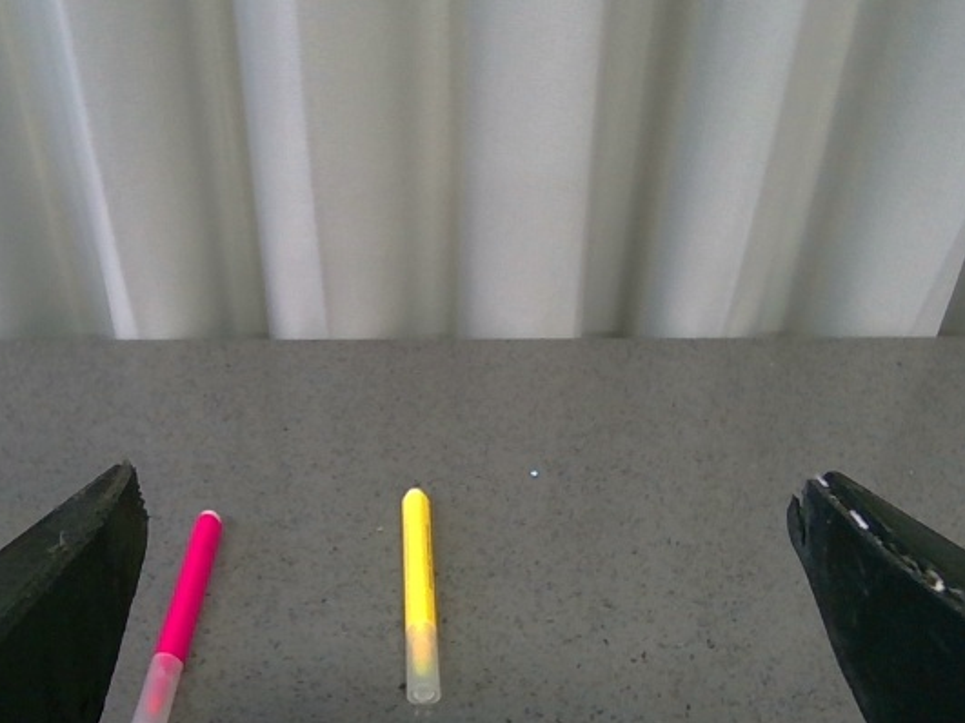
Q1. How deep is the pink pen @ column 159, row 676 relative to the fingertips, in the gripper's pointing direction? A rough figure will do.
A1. roughly 14cm

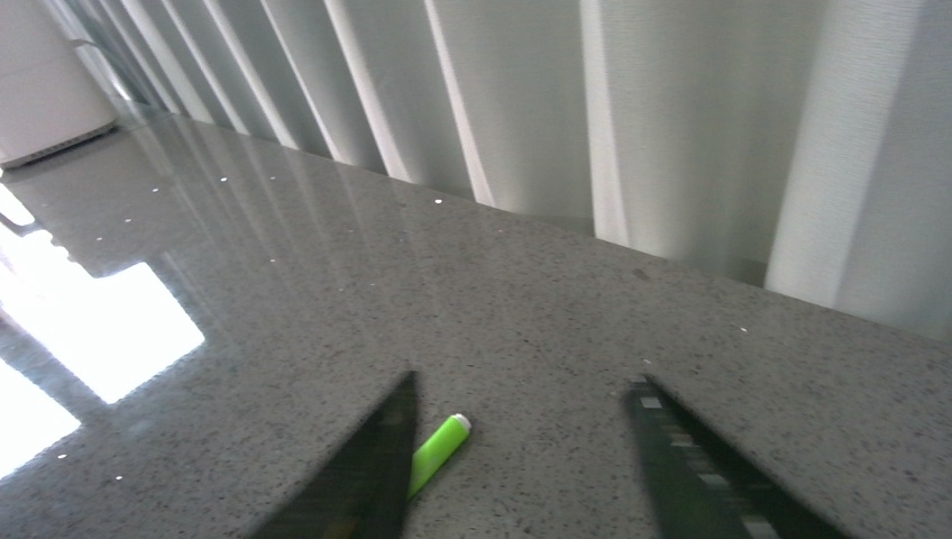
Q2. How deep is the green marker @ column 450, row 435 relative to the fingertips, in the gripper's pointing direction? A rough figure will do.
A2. roughly 12cm

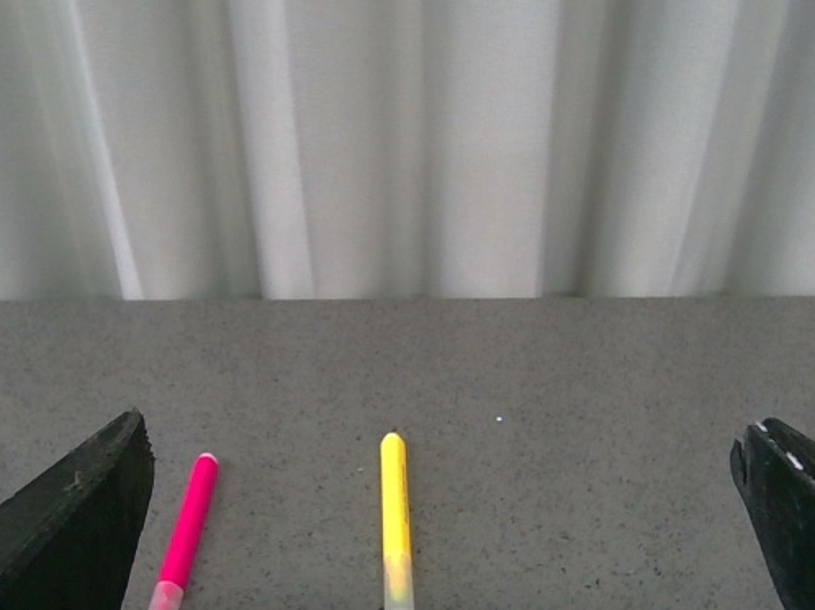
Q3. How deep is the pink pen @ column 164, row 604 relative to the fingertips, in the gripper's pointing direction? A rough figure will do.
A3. roughly 14cm

